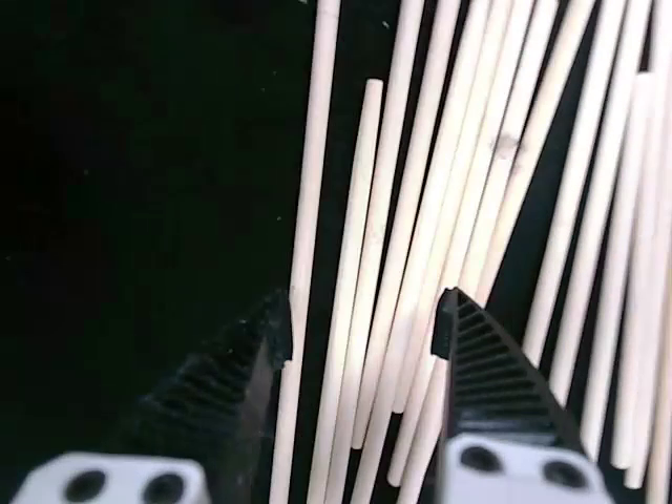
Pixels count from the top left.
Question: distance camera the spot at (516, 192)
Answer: 138 mm

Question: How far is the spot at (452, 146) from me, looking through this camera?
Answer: 134 mm

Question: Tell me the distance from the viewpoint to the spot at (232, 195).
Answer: 132 mm

